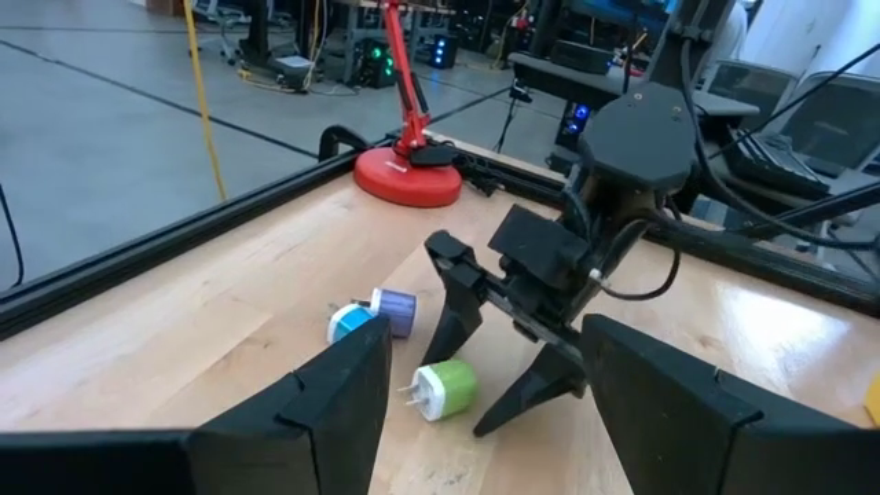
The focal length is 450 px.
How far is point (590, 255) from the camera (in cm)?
25.8
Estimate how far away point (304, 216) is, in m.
0.48
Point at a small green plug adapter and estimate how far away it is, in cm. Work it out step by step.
Position in the image: (443, 388)
Edges: (411, 398), (475, 382)
Apparent size = √((475 − 411)² + (398 − 382)²) = 66 px
Physical size ≈ 4.4 cm
Distance from the camera = focal length × physical size / apparent size = 450 × 4.4 / 66 = 30.0 cm
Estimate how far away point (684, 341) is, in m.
0.43
